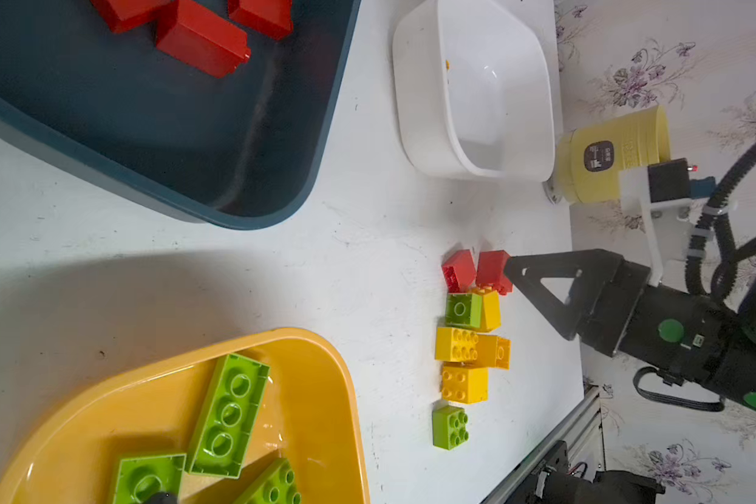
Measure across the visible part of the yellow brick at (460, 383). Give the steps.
True span ≈ 4.8 cm
Opposite edges: (442, 383), (487, 384)
Span in pixels = √((487 − 442)² + (384 − 383)²) = 45 px
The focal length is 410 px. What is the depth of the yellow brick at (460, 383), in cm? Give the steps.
Distance from the camera = focal length × true span / span in pixels = 410 × 4.8 / 45 = 43.7 cm
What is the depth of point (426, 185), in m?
0.419
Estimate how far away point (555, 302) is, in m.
0.319
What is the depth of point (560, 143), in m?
0.641
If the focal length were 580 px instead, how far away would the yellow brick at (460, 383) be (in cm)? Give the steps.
Distance from the camera = focal length × true span / span in pixels = 580 × 4.8 / 45 = 61.9 cm
